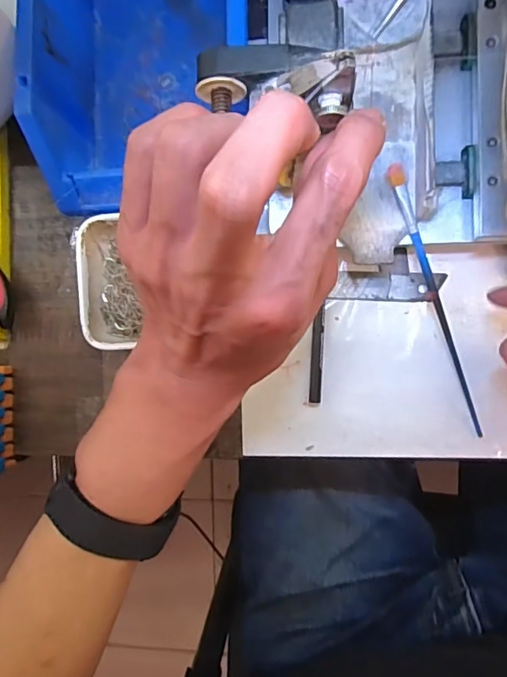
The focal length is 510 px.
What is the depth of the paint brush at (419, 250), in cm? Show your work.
Edges: (395, 164), (476, 433)
True size across the line of sight ≈ 16.3 cm
Apparent size = sqrt((476 - 395)^2 + (433 - 164)^2) = 281 px
Depth = focal length * true size / apparent size = 510 * 16.3 / 281 = 29.6 cm
